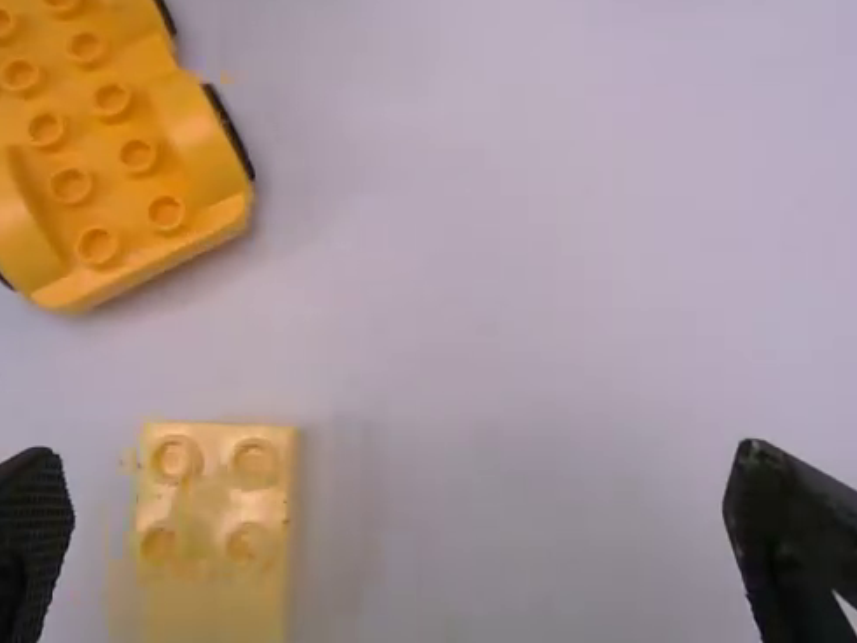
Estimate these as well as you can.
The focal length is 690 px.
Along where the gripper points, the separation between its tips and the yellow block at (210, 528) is 1 inch.
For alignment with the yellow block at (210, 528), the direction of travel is left.
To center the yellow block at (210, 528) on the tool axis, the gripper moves 3.6 cm to the left and 3.8 cm down.
